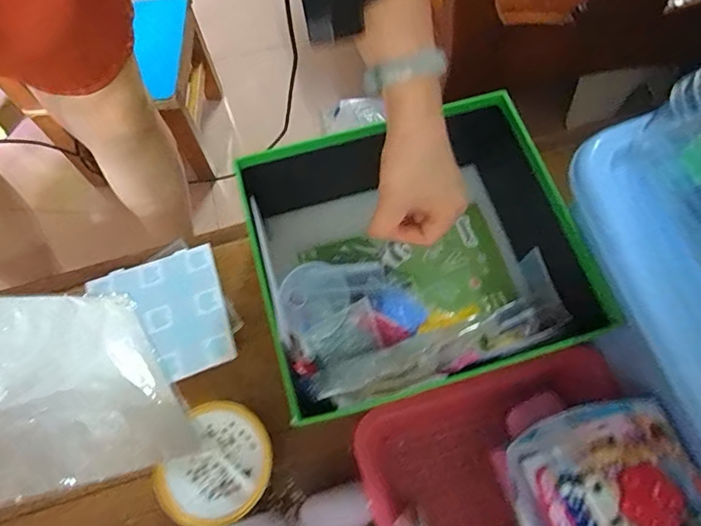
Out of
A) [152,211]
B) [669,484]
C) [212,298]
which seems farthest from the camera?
[152,211]

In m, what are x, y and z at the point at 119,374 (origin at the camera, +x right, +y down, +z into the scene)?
(-0.154, 0.074, 0.310)

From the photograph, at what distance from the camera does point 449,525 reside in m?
0.462

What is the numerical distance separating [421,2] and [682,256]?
249 mm

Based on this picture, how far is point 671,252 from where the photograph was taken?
0.333m

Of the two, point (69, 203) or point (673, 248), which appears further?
point (69, 203)

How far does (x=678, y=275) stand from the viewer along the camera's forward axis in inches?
12.83

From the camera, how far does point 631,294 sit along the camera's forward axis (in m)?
0.332

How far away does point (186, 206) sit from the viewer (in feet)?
2.348

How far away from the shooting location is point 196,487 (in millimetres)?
450

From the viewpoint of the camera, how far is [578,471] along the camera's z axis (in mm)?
378

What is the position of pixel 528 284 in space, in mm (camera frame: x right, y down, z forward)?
(192, 23, 510)

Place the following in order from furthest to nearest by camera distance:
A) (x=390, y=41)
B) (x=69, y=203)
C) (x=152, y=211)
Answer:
(x=69, y=203), (x=152, y=211), (x=390, y=41)

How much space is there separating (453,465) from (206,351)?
27.7cm

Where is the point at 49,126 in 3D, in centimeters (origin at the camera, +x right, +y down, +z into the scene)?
(-53.8, -24.4, 81.8)

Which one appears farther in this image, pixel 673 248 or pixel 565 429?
pixel 565 429

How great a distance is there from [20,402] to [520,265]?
1.530ft

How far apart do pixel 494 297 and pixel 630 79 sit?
0.631 metres

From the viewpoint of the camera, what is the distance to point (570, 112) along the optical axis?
959 mm

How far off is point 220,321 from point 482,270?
0.960 feet

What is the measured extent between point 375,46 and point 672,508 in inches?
16.24

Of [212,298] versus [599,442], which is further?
[212,298]

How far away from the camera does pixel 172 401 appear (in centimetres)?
31.3
